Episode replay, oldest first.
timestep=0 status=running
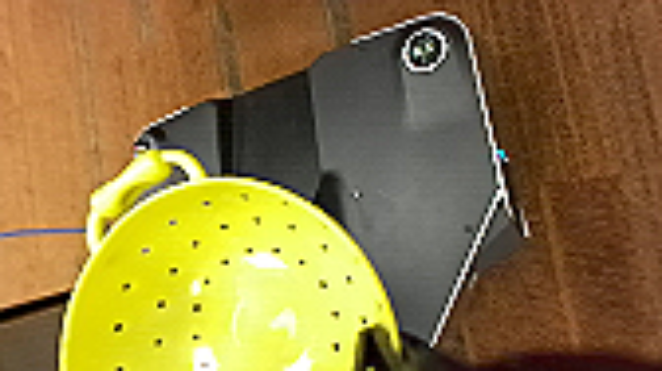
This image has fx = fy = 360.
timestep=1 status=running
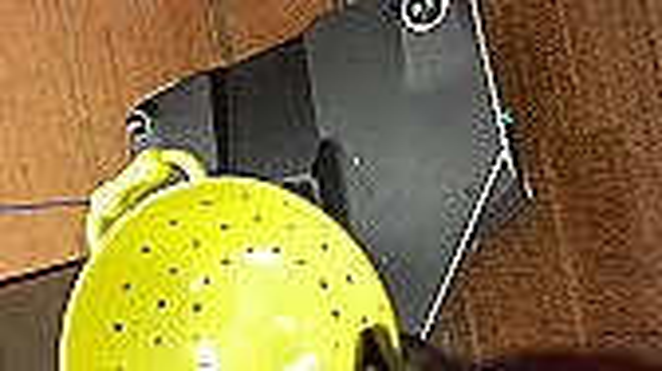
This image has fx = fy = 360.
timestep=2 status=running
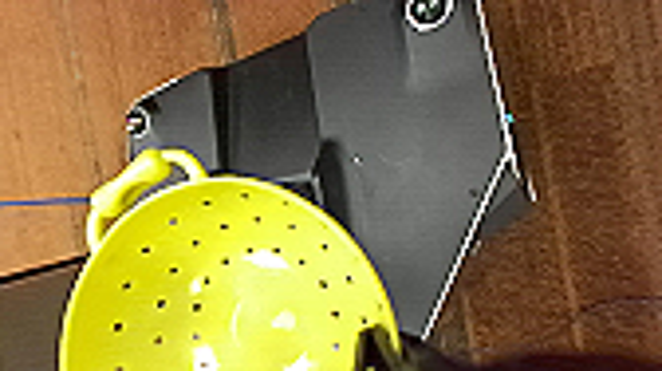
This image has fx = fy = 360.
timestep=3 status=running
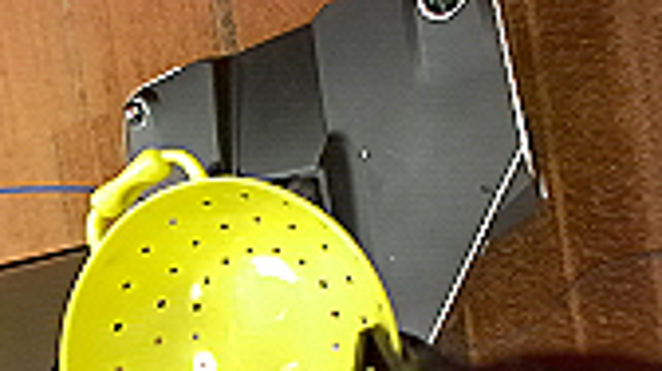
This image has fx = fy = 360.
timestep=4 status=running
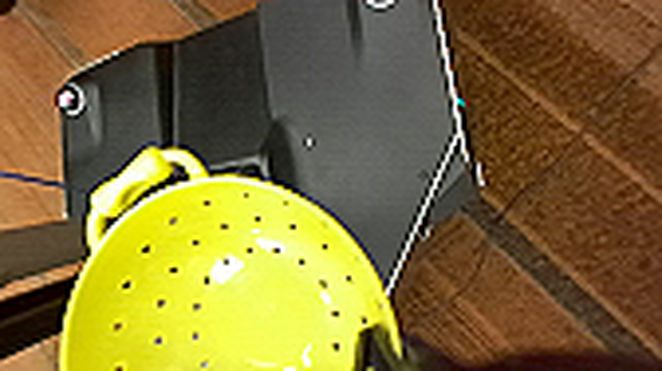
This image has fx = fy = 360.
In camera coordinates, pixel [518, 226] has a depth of 25.4 in.
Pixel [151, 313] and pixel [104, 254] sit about 1.2 in from each other.
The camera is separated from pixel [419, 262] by 27.9 in.
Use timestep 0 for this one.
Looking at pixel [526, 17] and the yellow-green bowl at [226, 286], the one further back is pixel [526, 17].
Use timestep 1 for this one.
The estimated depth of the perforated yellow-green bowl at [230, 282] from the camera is 6.0 in.
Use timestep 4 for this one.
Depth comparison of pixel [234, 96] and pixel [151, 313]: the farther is pixel [234, 96].
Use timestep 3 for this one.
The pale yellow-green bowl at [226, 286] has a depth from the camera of 5.7 in.
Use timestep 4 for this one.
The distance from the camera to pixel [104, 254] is 5.5 in.
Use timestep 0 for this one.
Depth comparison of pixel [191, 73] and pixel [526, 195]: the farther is pixel [191, 73].
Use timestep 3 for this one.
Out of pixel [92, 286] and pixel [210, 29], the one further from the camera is pixel [210, 29].
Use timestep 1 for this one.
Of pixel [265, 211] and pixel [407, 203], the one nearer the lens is pixel [265, 211].
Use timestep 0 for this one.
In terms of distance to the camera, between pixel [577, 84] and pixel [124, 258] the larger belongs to pixel [577, 84].
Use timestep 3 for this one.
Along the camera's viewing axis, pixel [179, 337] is 5.5 in out.
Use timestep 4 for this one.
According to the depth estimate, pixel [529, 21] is 24.4 in from the camera.
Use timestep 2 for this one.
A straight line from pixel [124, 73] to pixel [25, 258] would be 34.3 in long.
